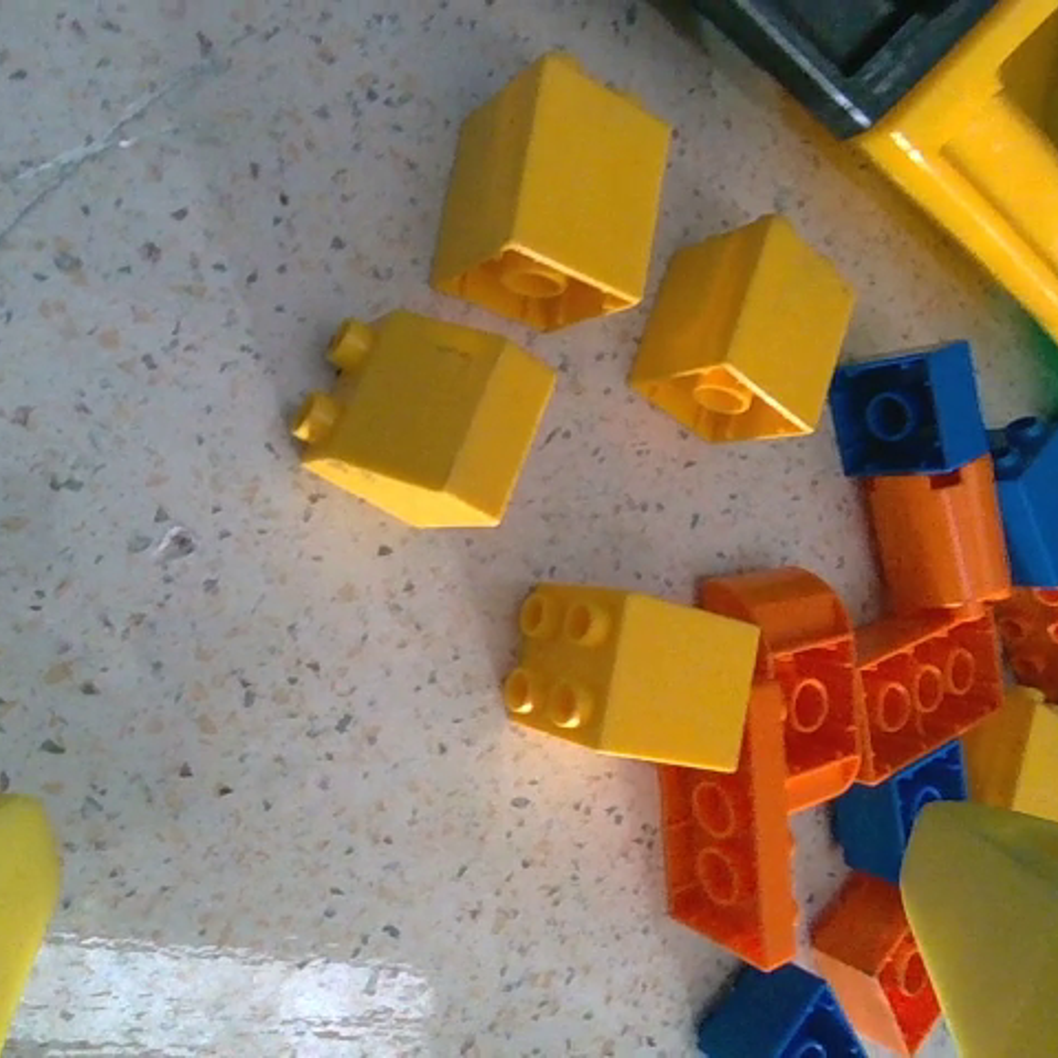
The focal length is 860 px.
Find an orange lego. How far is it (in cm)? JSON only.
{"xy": [937, 523], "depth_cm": 23.0}
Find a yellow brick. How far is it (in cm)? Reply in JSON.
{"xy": [741, 342], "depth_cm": 18.2}
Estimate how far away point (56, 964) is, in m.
0.144
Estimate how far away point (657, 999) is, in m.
0.212
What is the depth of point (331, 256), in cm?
16.9
